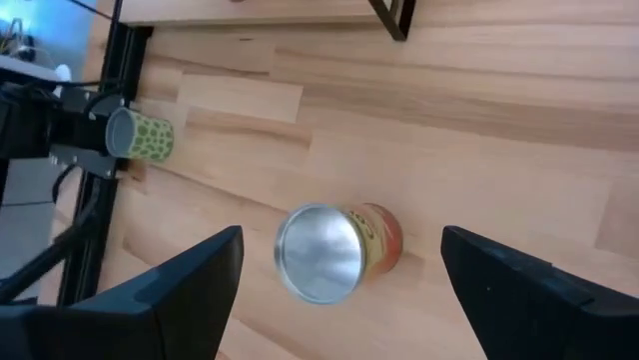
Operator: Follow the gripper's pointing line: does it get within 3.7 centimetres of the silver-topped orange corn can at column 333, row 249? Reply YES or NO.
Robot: NO.
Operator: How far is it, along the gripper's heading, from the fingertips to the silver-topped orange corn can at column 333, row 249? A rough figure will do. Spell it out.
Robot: Nine centimetres.
